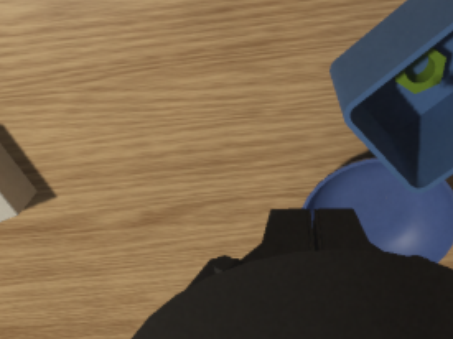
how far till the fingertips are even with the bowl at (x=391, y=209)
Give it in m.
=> ~0.219 m
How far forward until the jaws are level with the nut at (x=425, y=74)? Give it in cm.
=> ~21.5 cm
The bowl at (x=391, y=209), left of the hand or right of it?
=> right
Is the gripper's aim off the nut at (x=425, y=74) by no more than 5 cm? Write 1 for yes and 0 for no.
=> 0
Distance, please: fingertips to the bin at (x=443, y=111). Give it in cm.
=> ~24.5 cm
